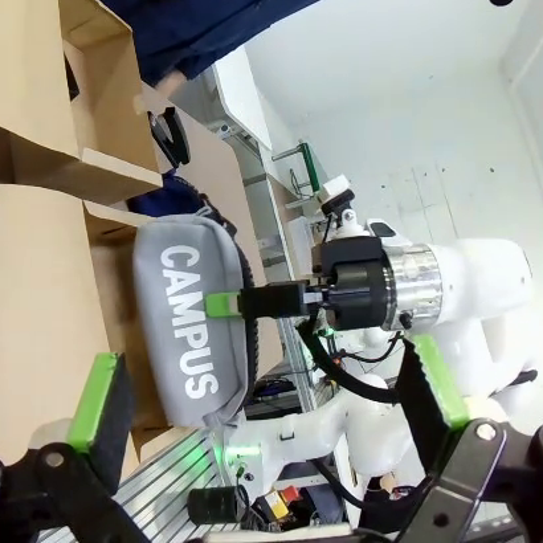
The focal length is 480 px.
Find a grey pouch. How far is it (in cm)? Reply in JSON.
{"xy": [187, 258], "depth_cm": 45.7}
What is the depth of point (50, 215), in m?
0.373
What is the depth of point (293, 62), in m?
3.245
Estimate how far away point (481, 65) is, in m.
3.477
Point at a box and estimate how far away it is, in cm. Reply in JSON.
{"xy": [13, 13], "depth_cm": 34.3}
